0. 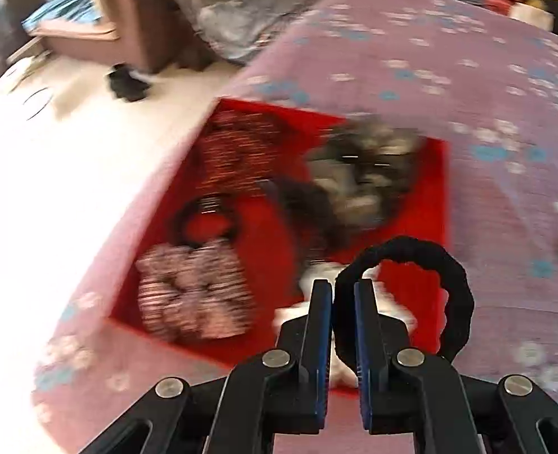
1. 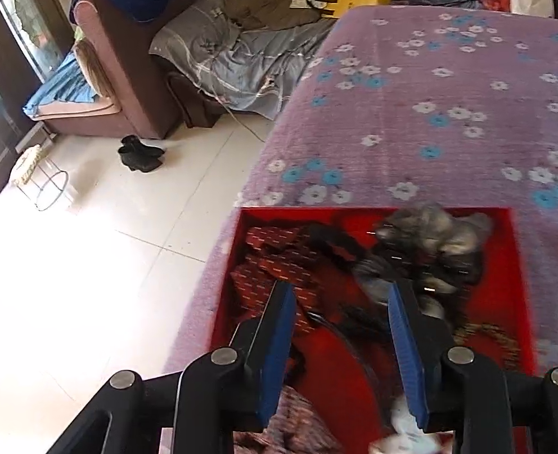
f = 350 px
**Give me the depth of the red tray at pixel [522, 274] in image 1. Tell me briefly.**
Depth: 20.8cm.

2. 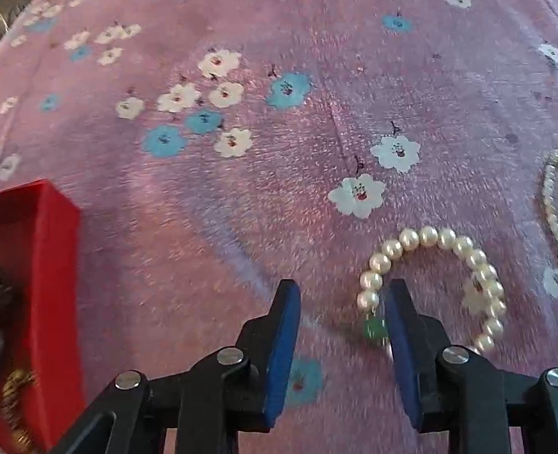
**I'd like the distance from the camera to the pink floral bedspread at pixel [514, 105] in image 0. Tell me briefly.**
Close to 36.1cm.

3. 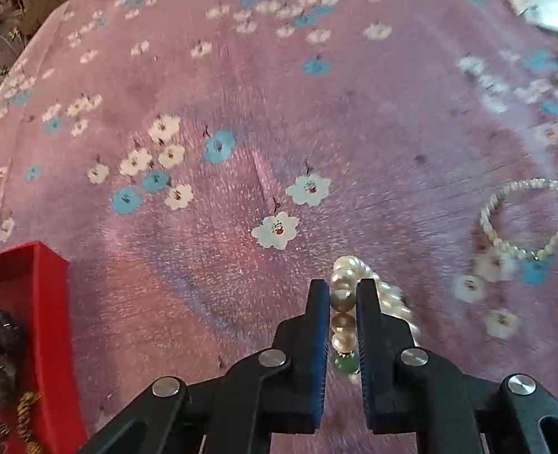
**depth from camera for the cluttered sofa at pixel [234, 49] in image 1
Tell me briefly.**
I'd estimate 134.8cm.

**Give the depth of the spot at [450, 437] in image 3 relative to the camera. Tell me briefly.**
The spot at [450, 437] in image 3 sits about 5.2cm away.

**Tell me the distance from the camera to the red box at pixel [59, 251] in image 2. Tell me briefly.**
15.3cm from the camera.

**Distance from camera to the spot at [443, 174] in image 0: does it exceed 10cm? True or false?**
true

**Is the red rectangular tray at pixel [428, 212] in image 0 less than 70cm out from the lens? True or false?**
true

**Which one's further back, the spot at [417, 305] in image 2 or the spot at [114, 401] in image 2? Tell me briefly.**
The spot at [417, 305] in image 2 is the farther one.

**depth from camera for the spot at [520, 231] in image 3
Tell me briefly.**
It's about 17.6cm away.

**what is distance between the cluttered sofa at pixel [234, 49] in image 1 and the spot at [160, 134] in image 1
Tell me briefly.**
It comes to 68.5cm.

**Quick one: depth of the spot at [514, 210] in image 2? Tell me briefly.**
I'd estimate 15.0cm.

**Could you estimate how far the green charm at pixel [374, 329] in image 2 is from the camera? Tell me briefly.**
Looks like 14.0cm.

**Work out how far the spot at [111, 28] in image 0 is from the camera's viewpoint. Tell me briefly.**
The camera is 150.1cm from the spot at [111, 28] in image 0.

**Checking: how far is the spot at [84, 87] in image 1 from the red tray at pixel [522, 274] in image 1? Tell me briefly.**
Just about 230.8cm.

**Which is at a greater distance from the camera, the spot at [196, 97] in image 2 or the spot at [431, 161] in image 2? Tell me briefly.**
the spot at [196, 97] in image 2

